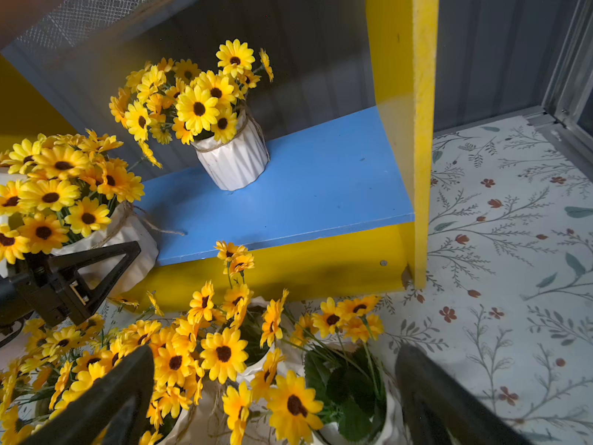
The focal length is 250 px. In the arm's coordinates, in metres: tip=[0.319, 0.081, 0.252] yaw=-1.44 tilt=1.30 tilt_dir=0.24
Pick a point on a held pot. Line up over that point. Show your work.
Held pot: at (144, 246)
Where the gripper would land: (351, 432)
Error right in the image ≈ -0.210 m
Error up in the image ≈ 0.170 m
Image right, in the arm's axes = (cos(yaw), sin(yaw)) = (cos(-1.44), sin(-1.44)) = (0.130, -0.991)
Image up, in the arm's axes = (-sin(yaw), cos(yaw)) = (0.991, 0.130)
Move = error right · image right + error up · image up = -0.210 · (0.130, -0.991) + 0.170 · (0.991, 0.130) = (0.141, 0.230) m
Target = tip + move = (0.319, 0.081) + (0.141, 0.230) = (0.460, 0.311) m
Distance to move = √(0.141² + 0.230²) = 0.270 m
Lined up before moving (within 0.02 m)? 0.270 ≥ 0.02, so no
